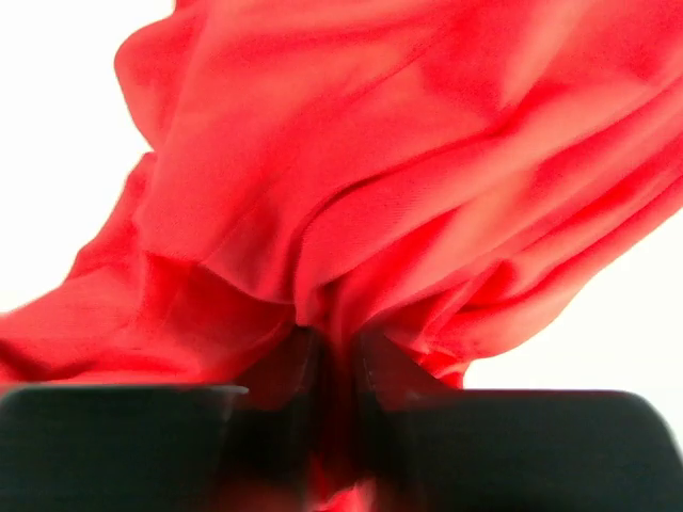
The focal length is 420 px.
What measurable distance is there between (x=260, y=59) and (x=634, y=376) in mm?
175

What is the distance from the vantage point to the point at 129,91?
0.391 ft

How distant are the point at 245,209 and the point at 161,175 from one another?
1.02 inches

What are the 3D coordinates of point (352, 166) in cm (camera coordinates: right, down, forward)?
(0.2, -2.5, 11.1)

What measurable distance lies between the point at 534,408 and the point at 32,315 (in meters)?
0.156

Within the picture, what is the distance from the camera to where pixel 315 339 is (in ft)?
0.348

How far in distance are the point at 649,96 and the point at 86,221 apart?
0.579 feet

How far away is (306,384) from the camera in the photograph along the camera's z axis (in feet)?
0.255

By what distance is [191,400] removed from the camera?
0.034 metres

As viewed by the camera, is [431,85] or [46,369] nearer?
[431,85]

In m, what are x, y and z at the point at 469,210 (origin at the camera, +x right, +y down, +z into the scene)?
(0.035, -0.014, 0.117)

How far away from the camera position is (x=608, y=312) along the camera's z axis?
0.153 meters

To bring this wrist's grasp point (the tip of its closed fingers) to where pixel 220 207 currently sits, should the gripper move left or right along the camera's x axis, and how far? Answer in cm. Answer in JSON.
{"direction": "left", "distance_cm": 3.4}

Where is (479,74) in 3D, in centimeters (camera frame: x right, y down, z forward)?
(3.6, -5.0, 10.9)

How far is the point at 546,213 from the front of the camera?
0.124m

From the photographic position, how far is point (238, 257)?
0.405ft

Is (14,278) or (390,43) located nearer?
(390,43)

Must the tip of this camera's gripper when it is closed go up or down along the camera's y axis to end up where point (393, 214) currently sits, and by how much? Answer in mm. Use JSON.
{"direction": "up", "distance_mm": 29}

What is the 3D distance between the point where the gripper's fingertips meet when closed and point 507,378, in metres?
0.071

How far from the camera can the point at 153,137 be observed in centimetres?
12.1

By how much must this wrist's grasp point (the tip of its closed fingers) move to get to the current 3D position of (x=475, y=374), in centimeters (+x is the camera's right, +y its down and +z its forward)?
(5.2, 2.6, 0.9)

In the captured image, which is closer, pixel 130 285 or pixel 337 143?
pixel 337 143

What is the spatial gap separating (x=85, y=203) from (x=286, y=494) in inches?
4.86

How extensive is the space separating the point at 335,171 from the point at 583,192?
0.075m

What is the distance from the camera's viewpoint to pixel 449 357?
0.139m
